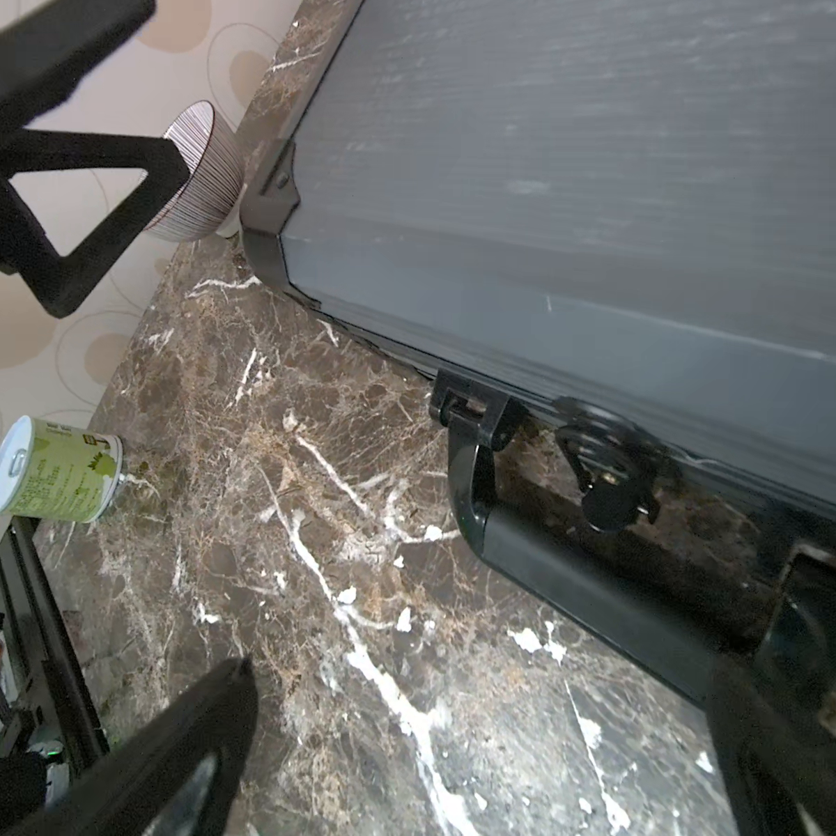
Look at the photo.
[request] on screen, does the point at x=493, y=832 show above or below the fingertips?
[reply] Below
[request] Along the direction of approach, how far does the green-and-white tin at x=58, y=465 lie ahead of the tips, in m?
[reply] 0.250 meters
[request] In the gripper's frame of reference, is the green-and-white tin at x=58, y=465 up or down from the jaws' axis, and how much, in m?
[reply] Down 0.111 meters
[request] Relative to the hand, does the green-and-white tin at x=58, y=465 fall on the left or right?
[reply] Left
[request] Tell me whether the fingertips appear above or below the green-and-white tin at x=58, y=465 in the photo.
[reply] Below
